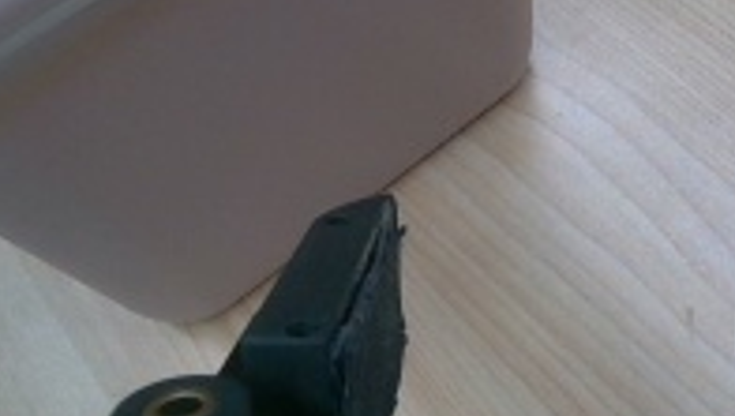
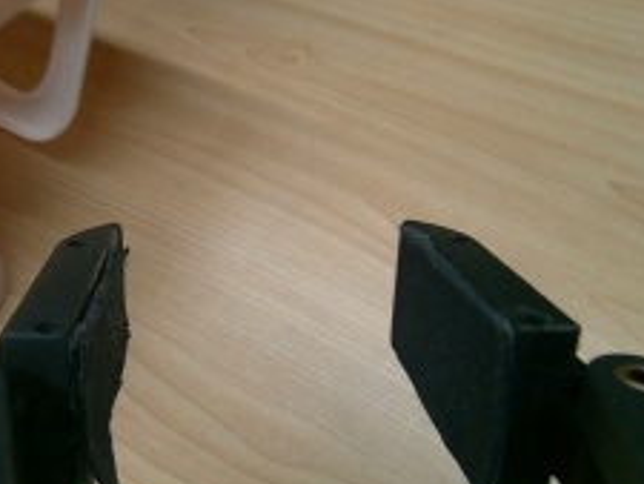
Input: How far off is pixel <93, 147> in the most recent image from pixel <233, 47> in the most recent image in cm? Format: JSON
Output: {"estimate_cm": 9.3}
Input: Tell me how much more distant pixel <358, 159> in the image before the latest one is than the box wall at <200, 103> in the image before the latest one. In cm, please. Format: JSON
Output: {"estimate_cm": 5.4}
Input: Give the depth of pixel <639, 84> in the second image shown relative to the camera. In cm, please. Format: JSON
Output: {"estimate_cm": 31.2}
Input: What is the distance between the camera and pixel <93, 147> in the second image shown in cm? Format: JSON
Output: {"estimate_cm": 28.8}
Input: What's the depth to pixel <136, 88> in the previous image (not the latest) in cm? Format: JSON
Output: {"estimate_cm": 16.5}
